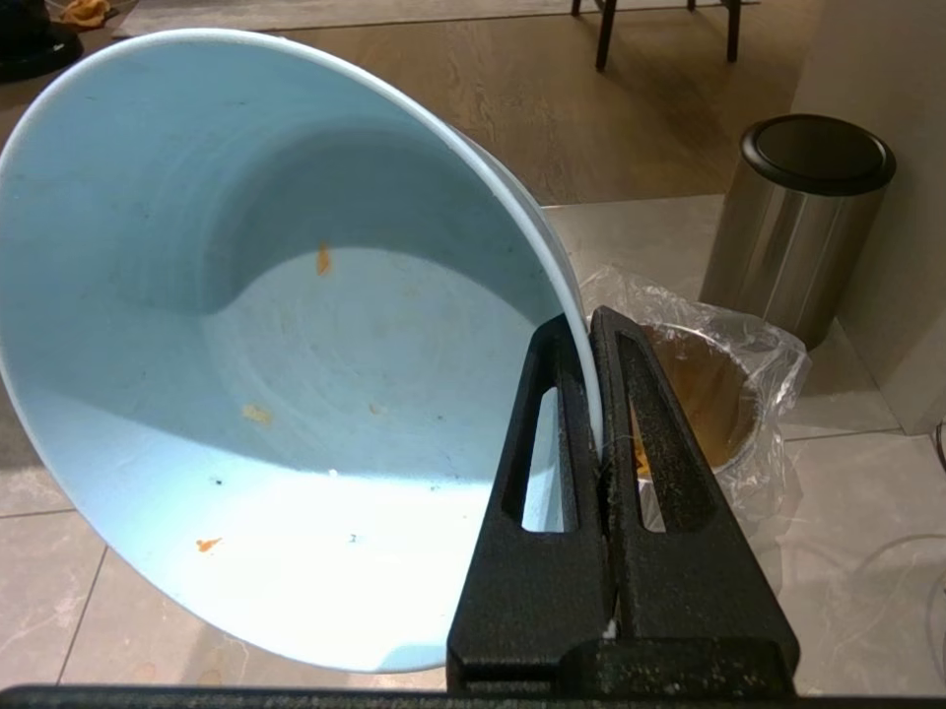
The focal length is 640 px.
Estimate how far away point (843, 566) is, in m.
0.788
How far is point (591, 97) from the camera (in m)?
1.687
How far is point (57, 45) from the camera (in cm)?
176.4
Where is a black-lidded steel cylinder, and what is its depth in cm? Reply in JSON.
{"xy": [815, 170], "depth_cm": 83.9}
